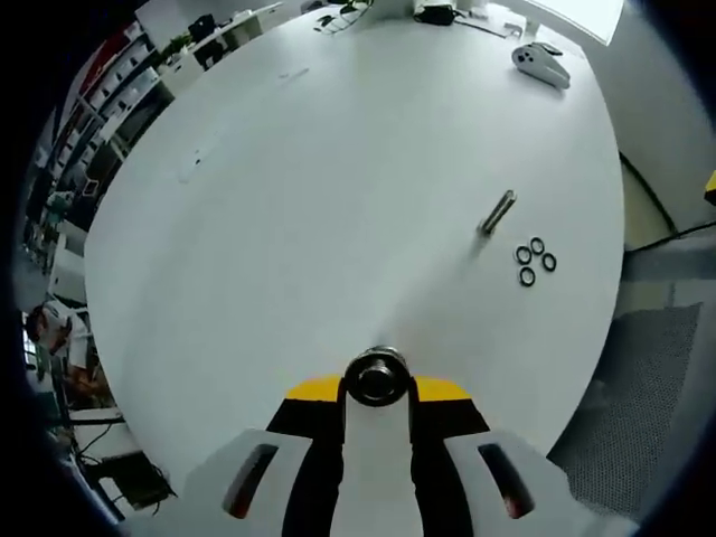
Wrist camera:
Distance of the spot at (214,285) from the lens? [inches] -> about 8.4 in
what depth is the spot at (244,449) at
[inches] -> about 1.9 in
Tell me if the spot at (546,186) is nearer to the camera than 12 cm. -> no
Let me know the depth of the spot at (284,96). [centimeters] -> about 28.6 cm
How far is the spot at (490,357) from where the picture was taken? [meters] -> about 0.172 m
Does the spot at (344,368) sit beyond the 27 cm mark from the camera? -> no
